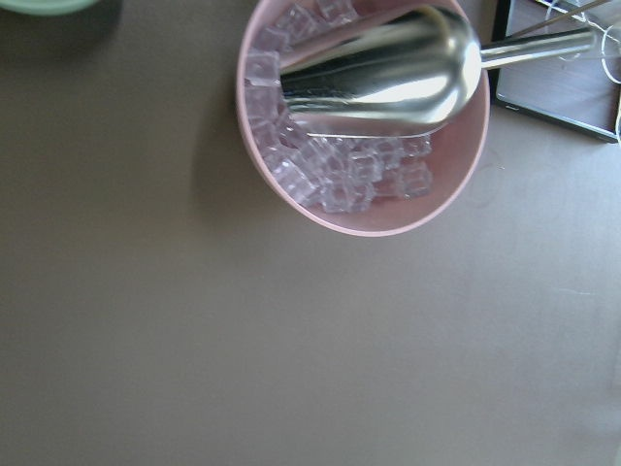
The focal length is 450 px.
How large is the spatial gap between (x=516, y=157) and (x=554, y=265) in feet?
0.460

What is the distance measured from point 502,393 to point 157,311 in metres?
0.393

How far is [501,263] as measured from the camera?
50.0 centimetres

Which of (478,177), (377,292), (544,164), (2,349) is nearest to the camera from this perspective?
(2,349)

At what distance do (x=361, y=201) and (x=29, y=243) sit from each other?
25.2 cm

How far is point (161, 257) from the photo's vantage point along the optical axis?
360mm

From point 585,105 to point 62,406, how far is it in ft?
2.019

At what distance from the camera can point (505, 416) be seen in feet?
1.696

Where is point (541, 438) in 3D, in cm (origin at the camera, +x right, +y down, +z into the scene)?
(28.0, 25.1, 54.4)

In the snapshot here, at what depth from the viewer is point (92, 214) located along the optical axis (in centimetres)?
33.9

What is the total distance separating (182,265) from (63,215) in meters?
0.095

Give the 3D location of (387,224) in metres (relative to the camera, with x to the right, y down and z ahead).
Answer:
(0.059, -0.005, 0.348)

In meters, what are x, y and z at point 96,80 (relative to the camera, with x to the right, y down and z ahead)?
(-0.160, -0.113, 0.334)

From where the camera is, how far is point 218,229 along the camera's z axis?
0.377 m

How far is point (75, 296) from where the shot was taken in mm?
338

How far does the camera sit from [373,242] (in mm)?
435

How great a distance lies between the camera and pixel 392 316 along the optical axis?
44.9 cm

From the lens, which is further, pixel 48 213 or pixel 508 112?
pixel 508 112

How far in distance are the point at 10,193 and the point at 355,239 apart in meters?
0.281

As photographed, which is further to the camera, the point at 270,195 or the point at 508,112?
the point at 508,112

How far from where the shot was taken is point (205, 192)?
370 mm

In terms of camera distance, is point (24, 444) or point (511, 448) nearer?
point (24, 444)

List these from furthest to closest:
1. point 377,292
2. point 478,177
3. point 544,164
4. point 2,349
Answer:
point 544,164 > point 478,177 > point 377,292 > point 2,349
